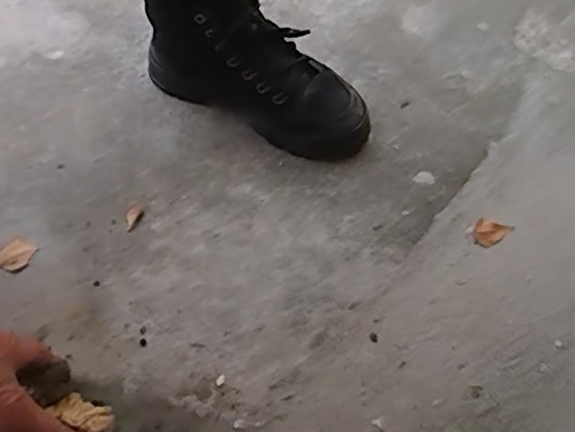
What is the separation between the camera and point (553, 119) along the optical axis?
1.963 feet

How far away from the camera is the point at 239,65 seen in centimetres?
56.2

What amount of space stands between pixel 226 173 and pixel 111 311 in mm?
170

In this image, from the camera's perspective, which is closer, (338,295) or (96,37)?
(338,295)

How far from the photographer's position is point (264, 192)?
1.934ft

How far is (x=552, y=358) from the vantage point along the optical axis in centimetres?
48.5

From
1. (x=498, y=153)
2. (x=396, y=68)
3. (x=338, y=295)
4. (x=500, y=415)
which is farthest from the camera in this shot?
(x=396, y=68)

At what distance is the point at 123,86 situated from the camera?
0.672m

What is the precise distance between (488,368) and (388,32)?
0.390 metres

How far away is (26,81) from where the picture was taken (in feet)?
2.248

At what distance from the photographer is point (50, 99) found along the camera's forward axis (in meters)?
0.671

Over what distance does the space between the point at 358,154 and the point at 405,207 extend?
0.245 feet

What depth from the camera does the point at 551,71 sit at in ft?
2.084

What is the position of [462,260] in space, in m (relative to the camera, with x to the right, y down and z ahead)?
(0.156, 0.039, 0.534)

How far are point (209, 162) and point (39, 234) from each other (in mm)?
176

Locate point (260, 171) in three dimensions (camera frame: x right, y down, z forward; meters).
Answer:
(-0.027, -0.044, 0.602)

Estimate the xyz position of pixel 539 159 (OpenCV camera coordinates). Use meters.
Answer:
(0.246, -0.055, 0.579)

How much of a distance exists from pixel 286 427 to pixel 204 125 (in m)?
0.317

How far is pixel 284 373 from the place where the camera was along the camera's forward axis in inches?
19.71

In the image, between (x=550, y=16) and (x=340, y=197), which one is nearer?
(x=340, y=197)

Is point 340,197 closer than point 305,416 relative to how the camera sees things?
No

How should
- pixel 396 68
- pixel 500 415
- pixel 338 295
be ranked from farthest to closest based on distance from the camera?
pixel 396 68 → pixel 338 295 → pixel 500 415

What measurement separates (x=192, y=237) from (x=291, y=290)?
110 mm
